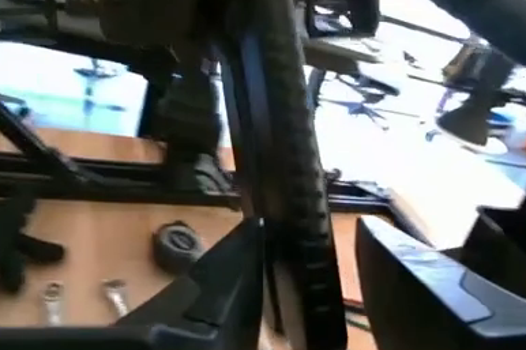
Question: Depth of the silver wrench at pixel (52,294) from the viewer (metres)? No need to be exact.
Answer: About 0.42 meters

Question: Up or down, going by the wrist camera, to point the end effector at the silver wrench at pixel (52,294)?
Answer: Down

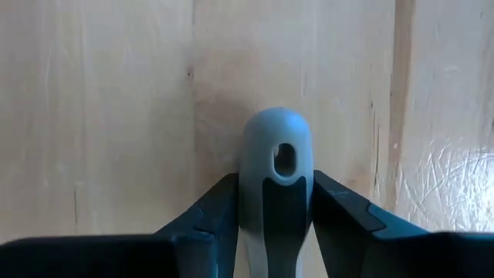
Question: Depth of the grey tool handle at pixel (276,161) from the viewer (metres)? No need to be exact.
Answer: About 0.08 meters

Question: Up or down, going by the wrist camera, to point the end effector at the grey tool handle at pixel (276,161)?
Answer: Up

